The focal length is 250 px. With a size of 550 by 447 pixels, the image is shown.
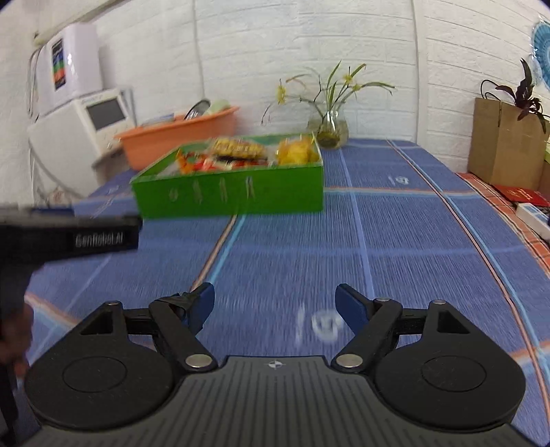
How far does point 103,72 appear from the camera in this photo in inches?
27.02

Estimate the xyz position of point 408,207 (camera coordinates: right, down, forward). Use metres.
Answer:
(0.189, -0.022, 0.331)

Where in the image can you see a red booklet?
(519, 194)

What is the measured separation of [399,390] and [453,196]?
41.5 centimetres

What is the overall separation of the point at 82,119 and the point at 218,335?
0.762 m

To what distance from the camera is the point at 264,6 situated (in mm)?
543

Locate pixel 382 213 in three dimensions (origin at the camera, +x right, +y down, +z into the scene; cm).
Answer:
(14.2, -1.3, 32.5)

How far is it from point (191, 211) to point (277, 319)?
0.215m

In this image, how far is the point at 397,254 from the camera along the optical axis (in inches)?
9.88

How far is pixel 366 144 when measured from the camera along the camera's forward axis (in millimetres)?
639

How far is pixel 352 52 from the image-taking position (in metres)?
0.585

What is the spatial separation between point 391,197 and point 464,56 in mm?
632

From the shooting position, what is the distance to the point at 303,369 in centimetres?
5.4

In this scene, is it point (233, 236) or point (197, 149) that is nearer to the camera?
point (233, 236)

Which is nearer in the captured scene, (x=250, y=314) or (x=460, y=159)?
(x=250, y=314)

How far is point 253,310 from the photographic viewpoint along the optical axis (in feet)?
0.681

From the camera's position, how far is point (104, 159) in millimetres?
679

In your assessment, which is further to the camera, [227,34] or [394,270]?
[227,34]
